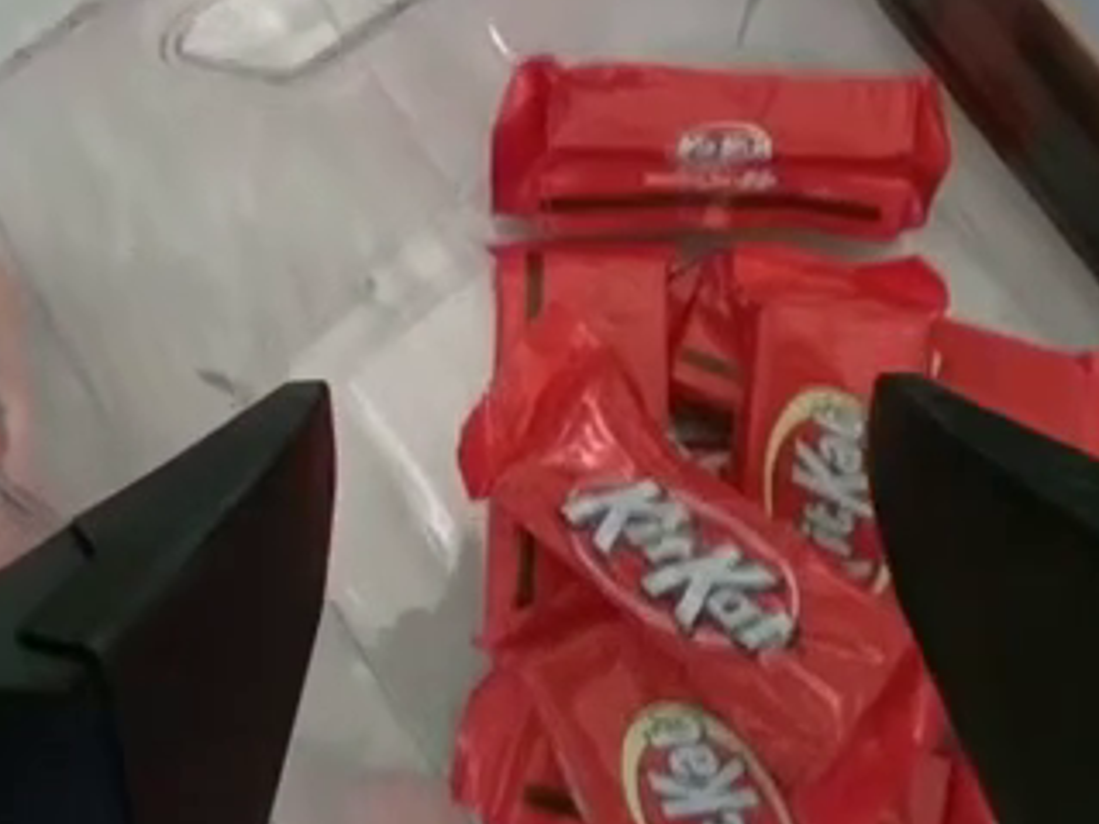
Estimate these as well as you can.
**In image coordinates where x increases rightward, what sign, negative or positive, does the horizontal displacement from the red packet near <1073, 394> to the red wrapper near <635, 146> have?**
negative

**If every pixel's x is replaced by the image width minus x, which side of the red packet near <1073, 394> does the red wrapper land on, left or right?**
right

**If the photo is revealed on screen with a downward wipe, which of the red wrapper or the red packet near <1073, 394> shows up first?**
the red wrapper

